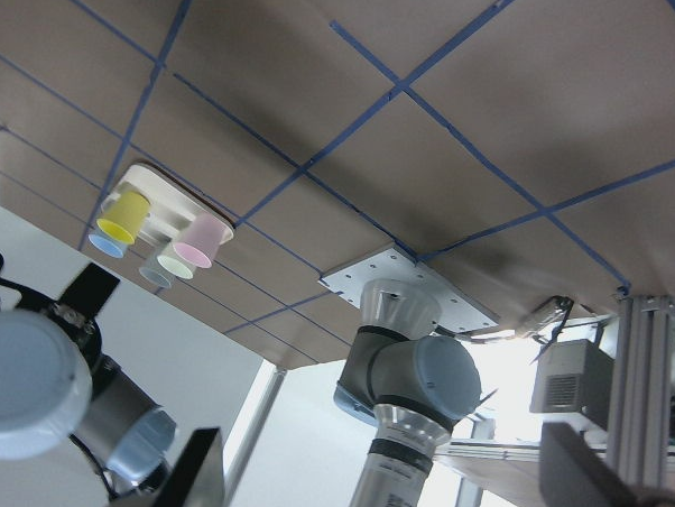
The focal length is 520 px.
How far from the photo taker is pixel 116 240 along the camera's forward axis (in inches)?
41.23

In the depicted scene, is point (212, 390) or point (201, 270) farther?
point (212, 390)

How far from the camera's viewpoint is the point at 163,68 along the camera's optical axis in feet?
2.255

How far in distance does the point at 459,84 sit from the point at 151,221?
0.764 metres

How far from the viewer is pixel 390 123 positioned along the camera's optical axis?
0.625m

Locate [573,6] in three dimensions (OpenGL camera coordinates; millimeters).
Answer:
(200, 210, -438)

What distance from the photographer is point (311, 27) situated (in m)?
0.550

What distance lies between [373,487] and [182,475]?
0.591 metres

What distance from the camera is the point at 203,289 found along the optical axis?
1340 millimetres

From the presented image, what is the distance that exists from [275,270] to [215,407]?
1.248m

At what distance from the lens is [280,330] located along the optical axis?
139.2 cm

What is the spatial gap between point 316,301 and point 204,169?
412 millimetres

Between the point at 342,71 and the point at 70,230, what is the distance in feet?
3.327

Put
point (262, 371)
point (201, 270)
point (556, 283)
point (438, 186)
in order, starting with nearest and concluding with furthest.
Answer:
point (438, 186) → point (556, 283) → point (201, 270) → point (262, 371)

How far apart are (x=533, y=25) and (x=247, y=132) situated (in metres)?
0.411

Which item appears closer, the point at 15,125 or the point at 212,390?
the point at 15,125

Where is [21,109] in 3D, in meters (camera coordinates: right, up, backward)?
(-0.549, 0.251, -0.903)

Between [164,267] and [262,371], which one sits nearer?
[164,267]

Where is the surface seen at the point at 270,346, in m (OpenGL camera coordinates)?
(-0.196, -0.271, -1.529)

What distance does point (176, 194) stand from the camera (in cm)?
95.7

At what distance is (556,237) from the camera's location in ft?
2.256

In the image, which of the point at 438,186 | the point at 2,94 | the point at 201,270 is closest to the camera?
the point at 438,186

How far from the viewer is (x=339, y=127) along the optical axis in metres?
0.662
